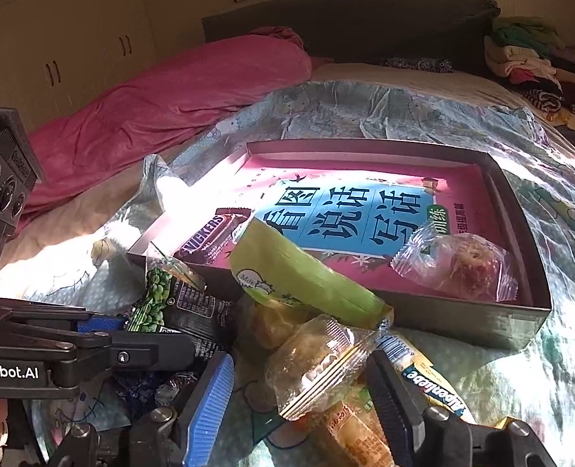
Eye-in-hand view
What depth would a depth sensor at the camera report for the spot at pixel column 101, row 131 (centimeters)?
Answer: Somewhere near 54.9 cm.
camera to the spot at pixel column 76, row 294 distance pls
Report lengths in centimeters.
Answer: About 23.6 cm from the camera.
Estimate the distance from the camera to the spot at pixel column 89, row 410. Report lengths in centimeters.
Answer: Maybe 14.2 cm.
